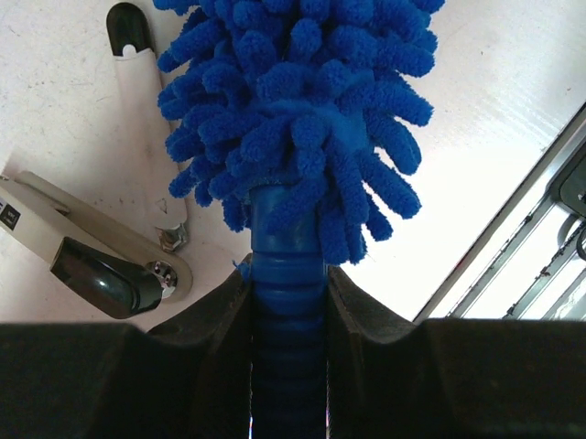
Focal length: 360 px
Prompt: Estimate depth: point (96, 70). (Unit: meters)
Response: Estimated at 0.256 meters.

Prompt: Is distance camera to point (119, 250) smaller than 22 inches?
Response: yes

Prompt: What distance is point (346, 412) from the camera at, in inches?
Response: Roughly 3.1 inches.

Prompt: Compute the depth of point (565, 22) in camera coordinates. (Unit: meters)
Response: Depth: 0.219 meters.

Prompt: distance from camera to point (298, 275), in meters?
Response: Point (298, 275) sits about 0.112 meters away.

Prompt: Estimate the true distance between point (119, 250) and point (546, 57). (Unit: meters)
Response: About 0.305 meters apart.

